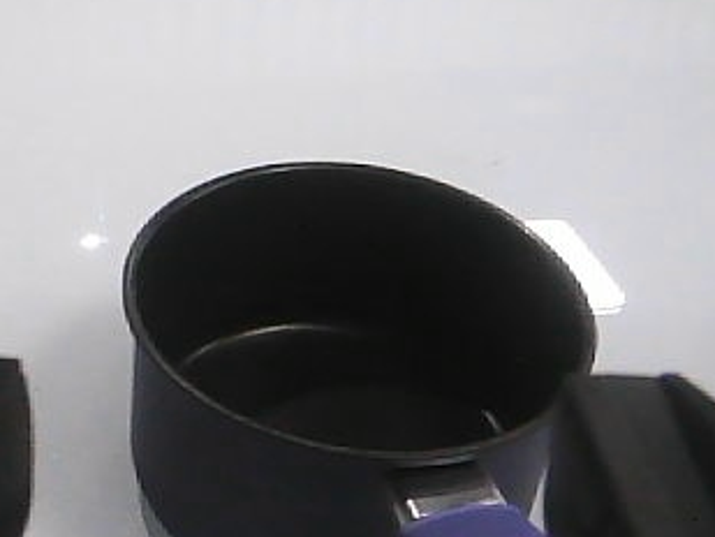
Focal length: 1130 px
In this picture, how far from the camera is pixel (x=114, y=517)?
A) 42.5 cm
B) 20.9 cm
A
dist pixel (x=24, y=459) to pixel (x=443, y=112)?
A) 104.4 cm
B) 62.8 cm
B
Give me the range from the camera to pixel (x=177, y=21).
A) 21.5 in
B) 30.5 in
B
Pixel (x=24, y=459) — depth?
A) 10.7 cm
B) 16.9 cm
A
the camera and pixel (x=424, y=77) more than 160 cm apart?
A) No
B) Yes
A
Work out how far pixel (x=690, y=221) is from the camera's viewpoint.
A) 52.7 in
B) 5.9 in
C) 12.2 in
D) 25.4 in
D
